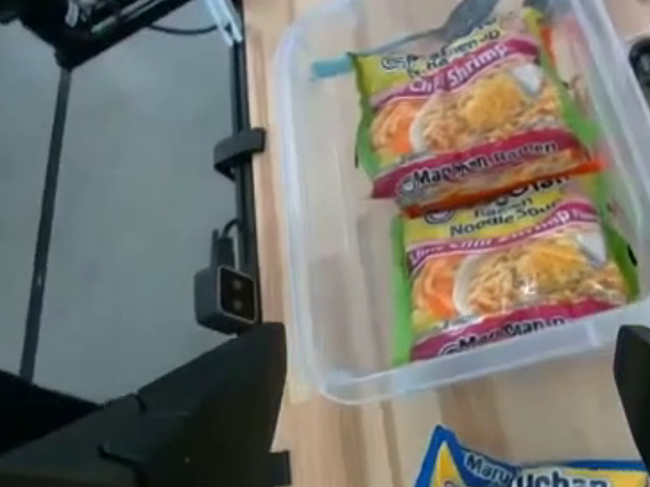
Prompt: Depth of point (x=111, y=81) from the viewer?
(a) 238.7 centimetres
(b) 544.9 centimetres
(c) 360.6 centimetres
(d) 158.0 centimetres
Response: (a) 238.7 centimetres

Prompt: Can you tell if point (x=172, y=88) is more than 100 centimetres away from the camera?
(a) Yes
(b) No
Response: (a) Yes

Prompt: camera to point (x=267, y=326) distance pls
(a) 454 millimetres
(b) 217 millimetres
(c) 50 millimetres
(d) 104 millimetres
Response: (d) 104 millimetres

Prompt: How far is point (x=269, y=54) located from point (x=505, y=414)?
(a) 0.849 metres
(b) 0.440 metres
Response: (b) 0.440 metres

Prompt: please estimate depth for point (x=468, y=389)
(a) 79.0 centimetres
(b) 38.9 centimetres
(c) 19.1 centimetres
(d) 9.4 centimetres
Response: (b) 38.9 centimetres

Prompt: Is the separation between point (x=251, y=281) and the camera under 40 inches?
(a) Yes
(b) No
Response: (a) Yes

